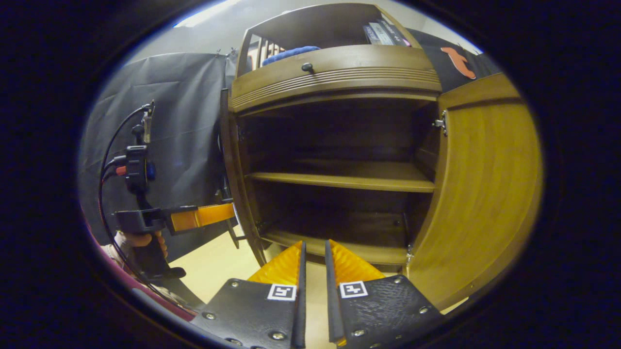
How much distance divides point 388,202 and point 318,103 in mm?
565

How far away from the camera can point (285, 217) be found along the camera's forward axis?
727mm

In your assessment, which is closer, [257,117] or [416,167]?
[416,167]

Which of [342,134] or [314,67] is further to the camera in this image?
[342,134]

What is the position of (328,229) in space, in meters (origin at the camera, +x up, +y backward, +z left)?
(-0.240, -0.607, -0.071)

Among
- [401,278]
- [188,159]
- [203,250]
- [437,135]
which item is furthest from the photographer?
[188,159]

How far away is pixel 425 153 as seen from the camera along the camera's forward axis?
1.091 feet

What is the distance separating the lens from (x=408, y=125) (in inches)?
18.43

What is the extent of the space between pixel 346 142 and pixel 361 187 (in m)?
0.329

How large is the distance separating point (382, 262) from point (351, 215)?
0.326 m

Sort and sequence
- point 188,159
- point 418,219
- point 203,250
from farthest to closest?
point 188,159
point 203,250
point 418,219

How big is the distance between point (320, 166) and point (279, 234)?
35.3 cm

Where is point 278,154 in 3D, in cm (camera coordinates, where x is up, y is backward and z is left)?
(11.6, -64.5, 14.1)

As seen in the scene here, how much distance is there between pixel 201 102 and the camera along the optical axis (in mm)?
637

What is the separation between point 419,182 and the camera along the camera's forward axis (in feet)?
0.977

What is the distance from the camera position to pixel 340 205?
0.761 meters

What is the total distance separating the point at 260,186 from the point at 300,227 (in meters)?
0.260

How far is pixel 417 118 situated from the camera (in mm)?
375

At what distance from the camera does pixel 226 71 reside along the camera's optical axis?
66.3 cm

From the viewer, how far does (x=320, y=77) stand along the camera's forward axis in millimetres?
272

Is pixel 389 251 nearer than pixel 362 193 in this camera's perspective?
Yes

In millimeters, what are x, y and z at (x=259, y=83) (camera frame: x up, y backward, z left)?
(292, -331, 141)

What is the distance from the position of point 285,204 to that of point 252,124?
1.480ft
